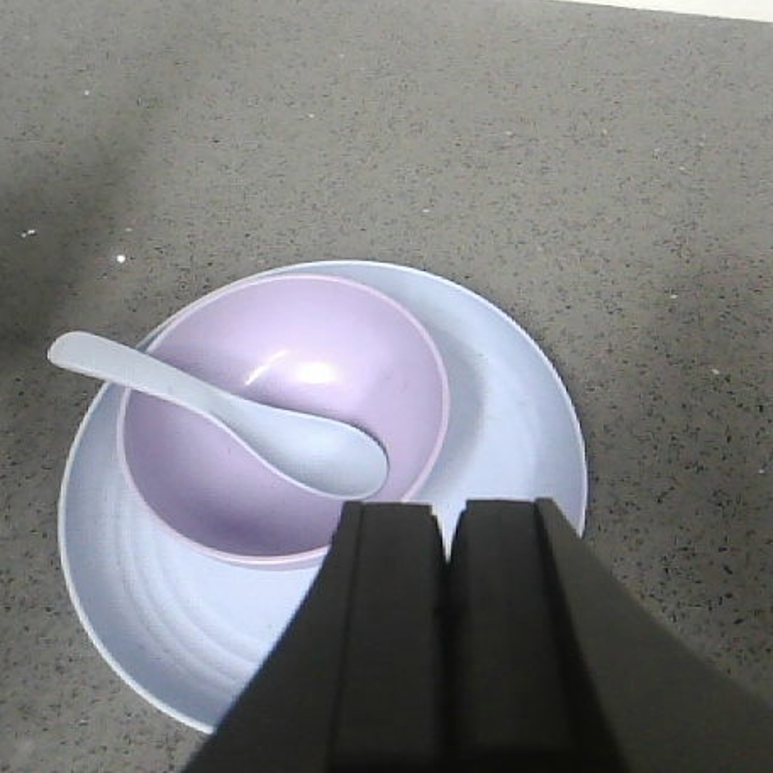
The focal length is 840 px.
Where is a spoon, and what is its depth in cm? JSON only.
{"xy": [324, 455], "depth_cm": 37.6}
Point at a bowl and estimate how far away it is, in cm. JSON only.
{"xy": [302, 341], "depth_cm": 39.4}
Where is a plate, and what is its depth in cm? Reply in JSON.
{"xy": [182, 621], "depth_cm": 33.7}
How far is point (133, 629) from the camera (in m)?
0.33
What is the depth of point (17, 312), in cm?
43.8
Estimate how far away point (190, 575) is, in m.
0.35
